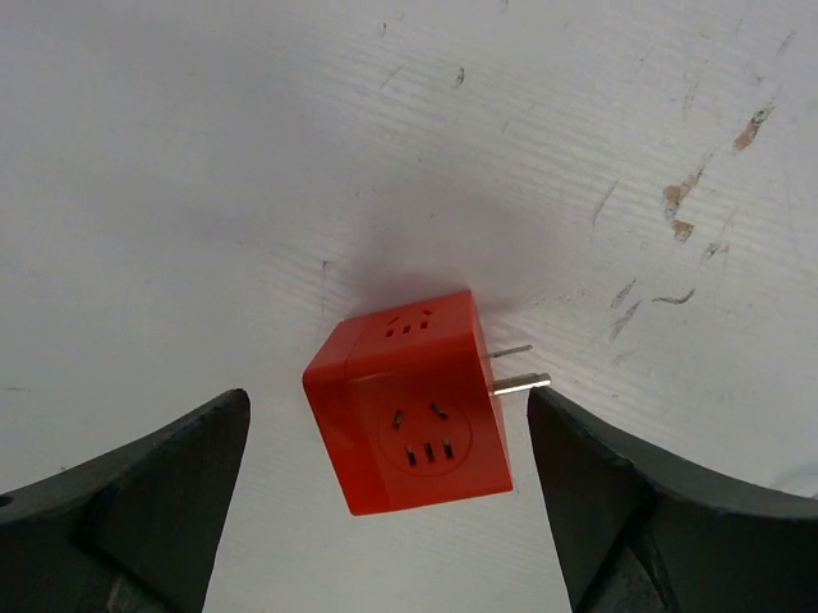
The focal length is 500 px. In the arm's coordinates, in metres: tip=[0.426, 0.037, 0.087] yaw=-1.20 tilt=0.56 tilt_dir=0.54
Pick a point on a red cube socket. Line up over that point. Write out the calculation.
Red cube socket: pixel (399, 379)
Where the gripper would land: (394, 379)
Offset right in the image ≈ 0.001 m
Offset up in the image ≈ 0.001 m
Image right, in the arm's axes = (cos(yaw), sin(yaw)) = (cos(-1.20), sin(-1.20)) = (0.362, -0.932)
Image up, in the arm's axes = (-sin(yaw), cos(yaw)) = (0.932, 0.362)
Move = offset right × image right + offset up × image up = 0.001 × (0.362, -0.932) + 0.001 × (0.932, 0.362) = (0.001, -0.001) m
Target = tip + move = (0.426, 0.037) + (0.001, -0.001) = (0.427, 0.036) m
Distance to move = √(0.001² + (-0.001)²) = 0.001 m
Lined up to begin with (within 0.02 m)? 0.001 < 0.02, so yes
